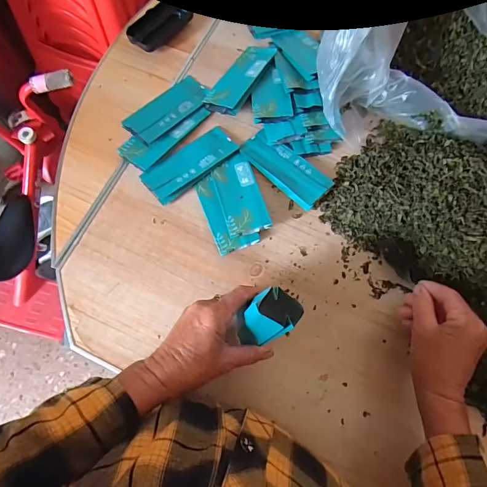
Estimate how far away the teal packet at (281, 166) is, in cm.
51.1
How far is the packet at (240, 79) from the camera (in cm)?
55.2
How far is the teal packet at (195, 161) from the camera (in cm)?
51.2
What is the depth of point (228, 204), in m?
0.483
